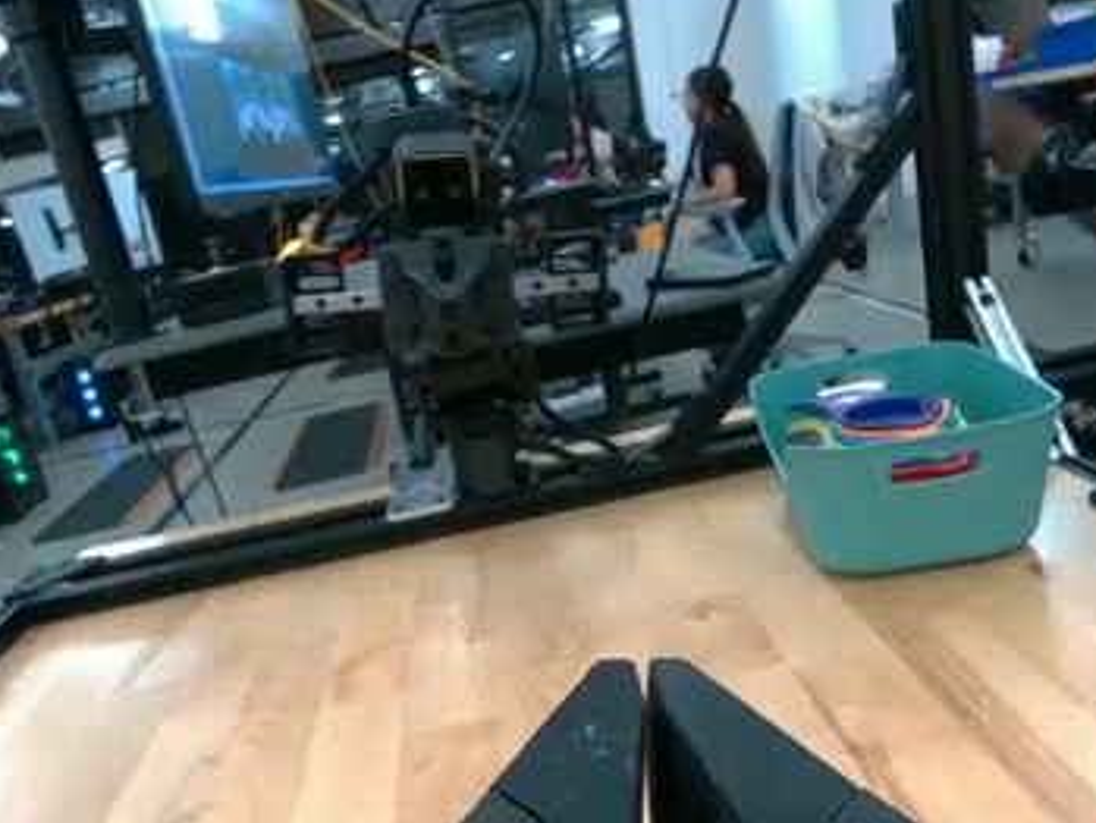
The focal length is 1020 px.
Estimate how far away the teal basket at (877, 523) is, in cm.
50.6
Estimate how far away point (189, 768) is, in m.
0.52
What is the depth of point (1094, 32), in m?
3.79
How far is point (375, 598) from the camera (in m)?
0.68
